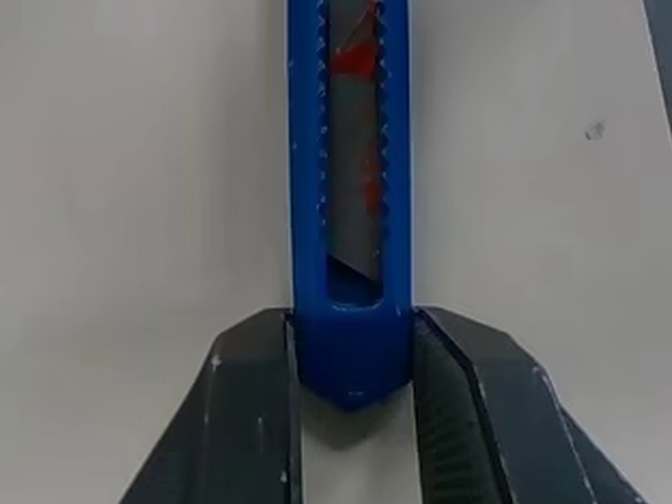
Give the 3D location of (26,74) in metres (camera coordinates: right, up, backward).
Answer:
(-0.039, 0.022, -0.106)

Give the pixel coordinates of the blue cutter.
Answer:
(352, 65)

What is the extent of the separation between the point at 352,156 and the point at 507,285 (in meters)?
0.03

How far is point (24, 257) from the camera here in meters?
0.10

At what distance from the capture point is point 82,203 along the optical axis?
0.10 metres

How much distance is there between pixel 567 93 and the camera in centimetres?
11.4

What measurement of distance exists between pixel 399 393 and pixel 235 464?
0.04m

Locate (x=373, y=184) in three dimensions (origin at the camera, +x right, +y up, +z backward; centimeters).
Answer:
(0.4, 0.8, -10.3)

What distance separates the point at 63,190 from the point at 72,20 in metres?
0.02

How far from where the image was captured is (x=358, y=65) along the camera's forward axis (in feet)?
0.35

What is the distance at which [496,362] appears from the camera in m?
0.08

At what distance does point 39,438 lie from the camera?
9.8cm

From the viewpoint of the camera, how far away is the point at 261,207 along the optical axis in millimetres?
103

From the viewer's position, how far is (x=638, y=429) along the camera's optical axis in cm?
10.5
